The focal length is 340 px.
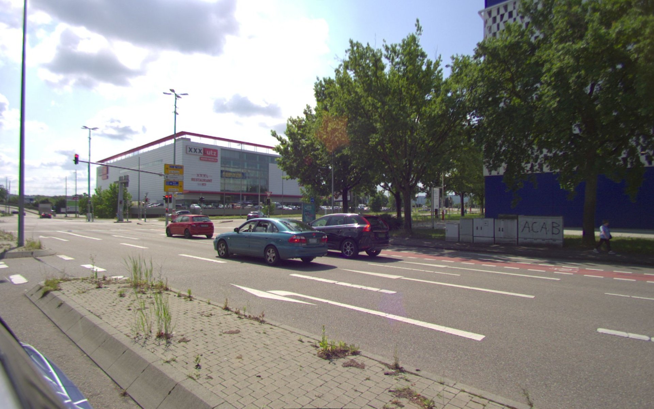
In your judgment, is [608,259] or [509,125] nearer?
[608,259]

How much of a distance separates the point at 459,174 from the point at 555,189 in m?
24.6

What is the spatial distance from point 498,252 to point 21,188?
2035 centimetres

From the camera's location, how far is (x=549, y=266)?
39.2 ft

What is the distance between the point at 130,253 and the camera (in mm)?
12797

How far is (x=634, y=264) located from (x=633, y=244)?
6.25 m

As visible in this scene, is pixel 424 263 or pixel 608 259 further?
pixel 608 259

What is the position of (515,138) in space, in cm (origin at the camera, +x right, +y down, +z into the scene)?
(1138, -368, 1993)

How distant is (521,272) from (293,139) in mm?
25448

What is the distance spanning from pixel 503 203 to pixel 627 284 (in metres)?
26.1

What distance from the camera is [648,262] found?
519 inches

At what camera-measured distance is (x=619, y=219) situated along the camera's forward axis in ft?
88.6

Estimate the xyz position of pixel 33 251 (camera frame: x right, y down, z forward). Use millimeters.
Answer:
(-9540, 1551, 11250)

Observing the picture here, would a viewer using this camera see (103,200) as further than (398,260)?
Yes

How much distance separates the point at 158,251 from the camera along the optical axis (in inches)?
540

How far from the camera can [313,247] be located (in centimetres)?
941

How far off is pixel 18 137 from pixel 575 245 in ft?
82.5

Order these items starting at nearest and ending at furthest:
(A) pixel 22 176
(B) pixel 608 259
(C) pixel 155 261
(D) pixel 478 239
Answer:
(C) pixel 155 261 → (A) pixel 22 176 → (B) pixel 608 259 → (D) pixel 478 239

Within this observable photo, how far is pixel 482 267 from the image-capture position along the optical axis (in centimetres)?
1128

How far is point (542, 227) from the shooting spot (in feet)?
58.8

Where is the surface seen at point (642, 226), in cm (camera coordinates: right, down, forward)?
(2460, 169, 2610)

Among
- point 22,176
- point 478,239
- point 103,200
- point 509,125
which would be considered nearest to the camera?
point 22,176

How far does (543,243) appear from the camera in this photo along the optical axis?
705 inches
